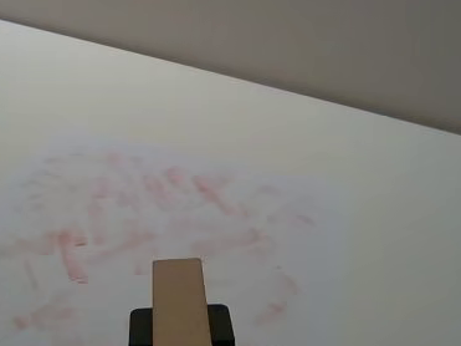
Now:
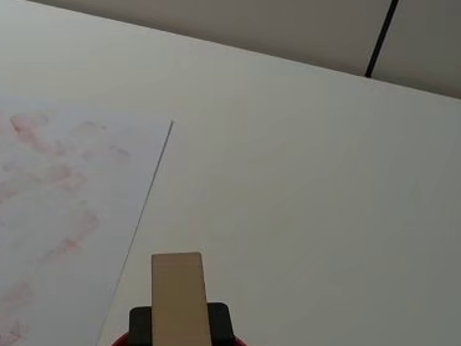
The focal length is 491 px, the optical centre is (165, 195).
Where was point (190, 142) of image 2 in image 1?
[366, 212]
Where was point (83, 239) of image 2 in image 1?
[288, 304]
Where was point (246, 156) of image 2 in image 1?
[424, 229]
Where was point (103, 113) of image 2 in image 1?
[277, 178]
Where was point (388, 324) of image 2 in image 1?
out of view
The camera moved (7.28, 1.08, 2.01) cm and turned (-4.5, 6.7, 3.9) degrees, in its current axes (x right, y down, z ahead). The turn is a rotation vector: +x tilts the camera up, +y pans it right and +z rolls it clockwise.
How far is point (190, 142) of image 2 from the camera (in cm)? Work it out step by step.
In image 1: (366, 212)
Lens distortion: small
Without the rotation = (366, 212) rotated by (4.5, -6.7, -3.9) degrees = (301, 162)
Disparity in x = 301 - 190 = 111 px
Pixels from centre = 301 - 165 = 136 px
Depth = (focal length · move right - pixels from centre · move ahead) / disparity = (491 · 7.28 - 136 · 2.01) / 111 = (3574.48 - 273.36) / 111 = 3301.12 / 111 = 29.7 cm
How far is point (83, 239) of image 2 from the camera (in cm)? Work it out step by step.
In image 1: (288, 304)
Lens distortion: small
Without the rotation = (288, 304) rotated by (4.5, -6.7, -3.9) degrees = (233, 256)
Disparity in x = 233 - 83 = 150 px
Pixels from centre = 233 - 165 = 68 px
Depth = (focal length · move right - pixels from centre · move ahead) / disparity = (491 · 7.28 - 68 · 2.01) / 150 = (3574.48 - 136.68) / 150 = 3437.8 / 150 = 22.9 cm
